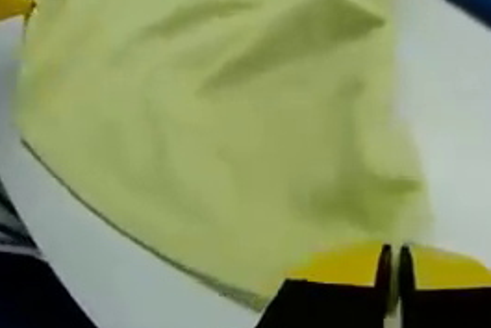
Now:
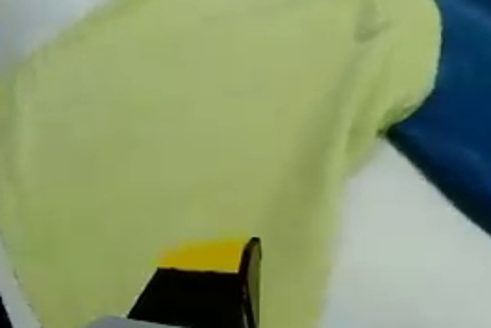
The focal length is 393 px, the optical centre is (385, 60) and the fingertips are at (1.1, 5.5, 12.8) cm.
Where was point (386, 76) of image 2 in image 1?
out of view
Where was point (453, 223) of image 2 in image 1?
out of view
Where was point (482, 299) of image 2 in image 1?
out of view
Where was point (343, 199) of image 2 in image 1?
[391, 38]
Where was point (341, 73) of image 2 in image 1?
out of view
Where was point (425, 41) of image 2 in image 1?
out of view
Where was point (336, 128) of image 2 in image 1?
out of view
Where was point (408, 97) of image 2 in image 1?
out of view
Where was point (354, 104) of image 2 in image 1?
out of view
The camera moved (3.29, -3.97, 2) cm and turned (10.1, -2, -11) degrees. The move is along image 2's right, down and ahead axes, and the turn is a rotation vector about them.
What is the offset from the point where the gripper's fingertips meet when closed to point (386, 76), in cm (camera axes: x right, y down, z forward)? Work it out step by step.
Same point in image 1: out of view, so can't triangulate
Depth by eye ≈ 24.3 cm
Right of the camera = (x - centre x) * depth / focal length = (386 - 385) * 24.3 / 393 = 0.1 cm
Down from the camera = (y - centre y) * depth / focal length = (76 - 60) * 24.3 / 393 = 1.0 cm
Offset = (right, down, depth) - fingertips = (0.1, 1.0, 24.3) - (1.1, 5.5, 12.8) = (-1.0, -4.5, 11.5) cm
Between the fingers? no
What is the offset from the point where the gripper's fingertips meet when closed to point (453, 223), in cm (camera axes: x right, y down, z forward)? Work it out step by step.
Same point in image 1: out of view, so can't triangulate
Depth by eye ≈ 18.4 cm
Right of the camera ≈ 3.4 cm
Down from the camera ≈ 8.2 cm
Offset = (right, down, depth) - fingertips = (3.4, 8.2, 18.4) - (1.1, 5.5, 12.8) = (2.3, 2.7, 5.6) cm
Between the fingers? no
